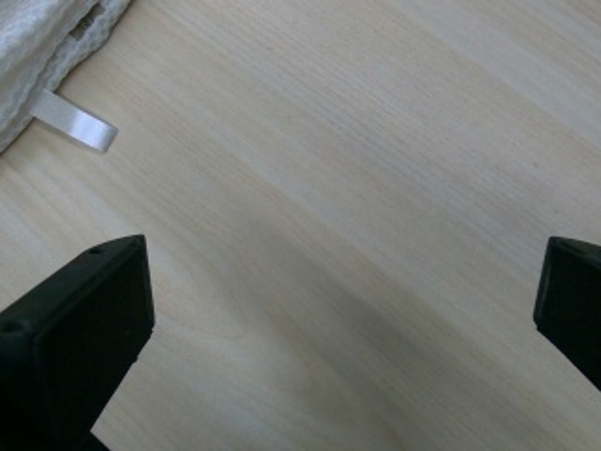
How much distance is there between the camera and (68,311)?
0.209ft

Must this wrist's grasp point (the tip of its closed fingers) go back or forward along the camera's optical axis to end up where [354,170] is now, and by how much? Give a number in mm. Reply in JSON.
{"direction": "forward", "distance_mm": 37}

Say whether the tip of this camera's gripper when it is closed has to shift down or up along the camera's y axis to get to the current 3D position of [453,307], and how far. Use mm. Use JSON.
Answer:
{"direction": "down", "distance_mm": 22}

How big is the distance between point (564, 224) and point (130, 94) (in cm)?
16.8

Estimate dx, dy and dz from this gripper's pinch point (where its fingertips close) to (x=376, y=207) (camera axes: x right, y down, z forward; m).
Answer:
(0.017, -0.013, 0.035)

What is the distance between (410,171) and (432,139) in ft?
0.048

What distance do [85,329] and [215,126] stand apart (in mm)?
103

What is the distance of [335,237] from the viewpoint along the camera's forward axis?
0.147m

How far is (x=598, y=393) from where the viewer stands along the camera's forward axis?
135 mm

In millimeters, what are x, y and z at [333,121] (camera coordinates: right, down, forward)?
(12, -39, 152)

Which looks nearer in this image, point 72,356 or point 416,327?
point 72,356

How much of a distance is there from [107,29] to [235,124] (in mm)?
64

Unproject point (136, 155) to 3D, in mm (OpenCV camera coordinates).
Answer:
(-63, -27, 157)

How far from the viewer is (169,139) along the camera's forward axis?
156 mm

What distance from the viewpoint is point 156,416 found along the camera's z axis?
145mm

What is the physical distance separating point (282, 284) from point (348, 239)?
0.029 m

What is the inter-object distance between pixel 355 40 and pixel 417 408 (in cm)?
13.5

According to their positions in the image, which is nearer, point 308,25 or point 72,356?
point 72,356

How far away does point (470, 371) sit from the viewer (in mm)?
138

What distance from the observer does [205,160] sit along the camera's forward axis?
15.4cm

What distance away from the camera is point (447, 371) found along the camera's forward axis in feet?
0.456

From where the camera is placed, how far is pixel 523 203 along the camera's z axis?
0.469ft

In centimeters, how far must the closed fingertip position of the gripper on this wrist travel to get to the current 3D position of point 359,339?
4.6

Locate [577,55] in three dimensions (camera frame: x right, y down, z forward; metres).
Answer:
(0.102, -0.062, 0.147)

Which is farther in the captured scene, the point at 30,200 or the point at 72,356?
the point at 30,200
